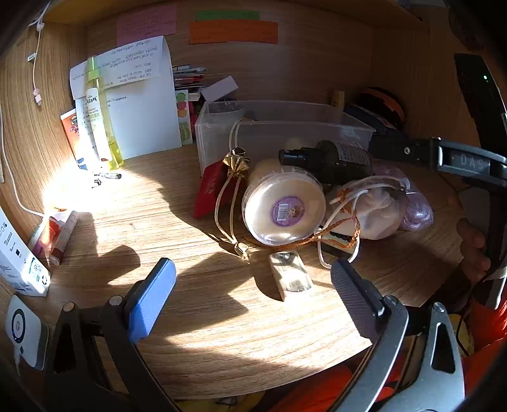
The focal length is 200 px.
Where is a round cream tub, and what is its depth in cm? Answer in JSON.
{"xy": [284, 208], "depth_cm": 14.9}
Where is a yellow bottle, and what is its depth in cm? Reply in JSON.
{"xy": [98, 117], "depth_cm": 21.8}
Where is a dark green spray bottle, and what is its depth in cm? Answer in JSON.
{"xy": [333, 160], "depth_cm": 14.7}
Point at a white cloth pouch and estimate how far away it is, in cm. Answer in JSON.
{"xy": [377, 209], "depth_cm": 13.9}
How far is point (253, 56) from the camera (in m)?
0.363
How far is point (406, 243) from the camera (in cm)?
16.5
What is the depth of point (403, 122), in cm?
37.1
